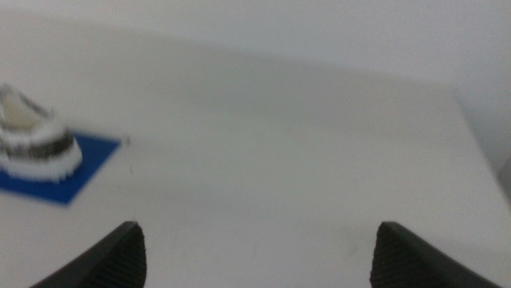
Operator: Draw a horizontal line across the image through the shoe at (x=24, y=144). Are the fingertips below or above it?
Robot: Below
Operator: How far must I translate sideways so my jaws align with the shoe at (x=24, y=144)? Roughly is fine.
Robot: Left by 196 mm
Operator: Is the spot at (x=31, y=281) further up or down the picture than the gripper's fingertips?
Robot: Down
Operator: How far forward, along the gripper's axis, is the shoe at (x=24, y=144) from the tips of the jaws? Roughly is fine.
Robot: 212 mm
